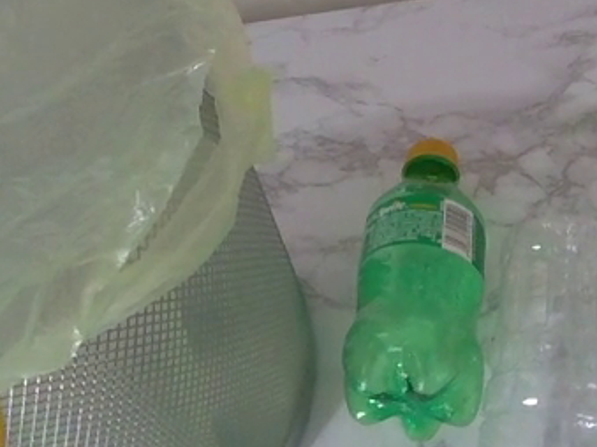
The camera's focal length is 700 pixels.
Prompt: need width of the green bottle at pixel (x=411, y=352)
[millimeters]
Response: around 59 millimeters

